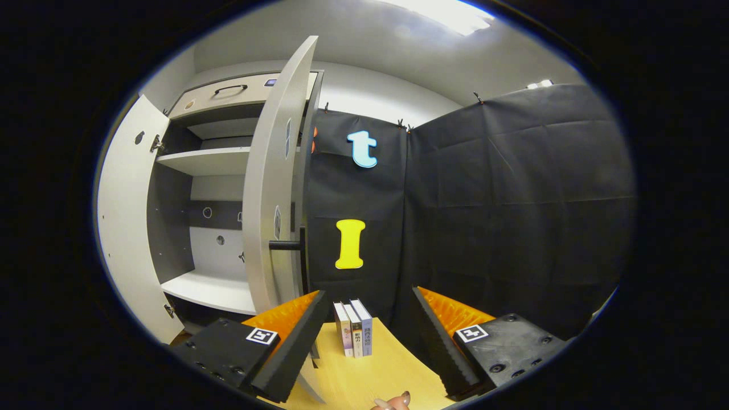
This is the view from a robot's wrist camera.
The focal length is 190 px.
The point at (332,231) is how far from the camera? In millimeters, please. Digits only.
1045

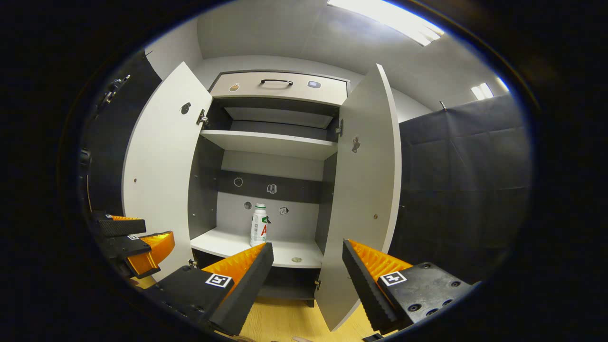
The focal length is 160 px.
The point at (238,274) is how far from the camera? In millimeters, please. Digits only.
79

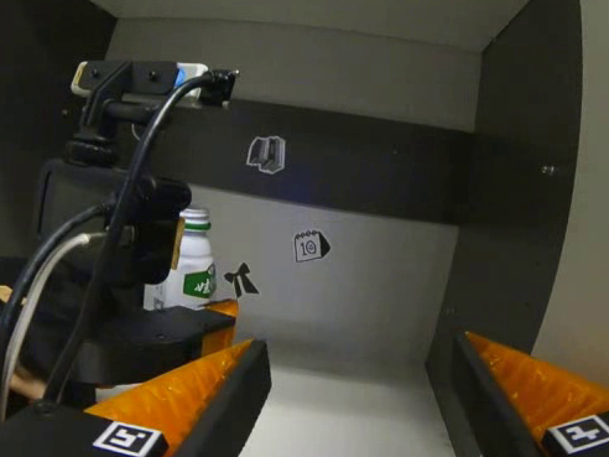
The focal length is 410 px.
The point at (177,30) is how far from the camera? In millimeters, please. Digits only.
412

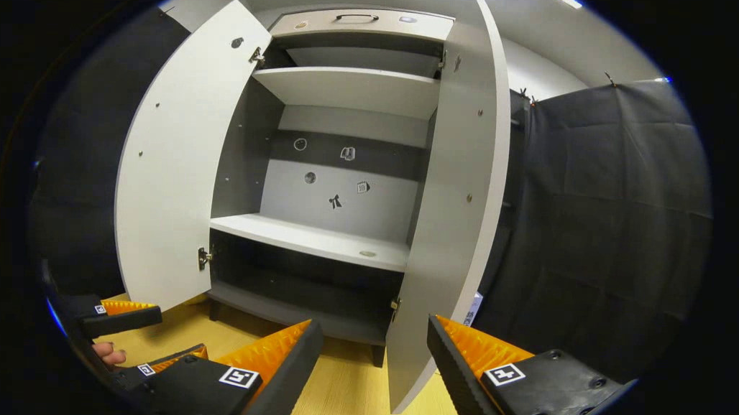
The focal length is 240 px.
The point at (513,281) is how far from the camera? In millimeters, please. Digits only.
943

